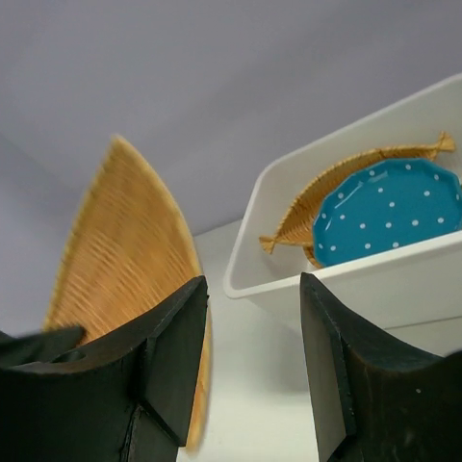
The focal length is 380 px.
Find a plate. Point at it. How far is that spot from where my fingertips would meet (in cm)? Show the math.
Where the fingertips would meet: at (253, 283), depth ≈ 14.9 cm
Plate: at (397, 202), depth ≈ 49.2 cm
Forward = object depth - fingertip depth = 49.2 - 14.9 = 34.3 cm
Right of the fingertips ≈ 17.6 cm
Down from the fingertips ≈ -6.0 cm
Distance = sqrt(forward^2 + right^2 + down^2) = sqrt(34.3^2 + 17.6^2 + (-6.0)^2) = 39.0 cm
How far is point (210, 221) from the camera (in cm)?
98.5
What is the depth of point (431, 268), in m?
0.363
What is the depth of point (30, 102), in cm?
82.2
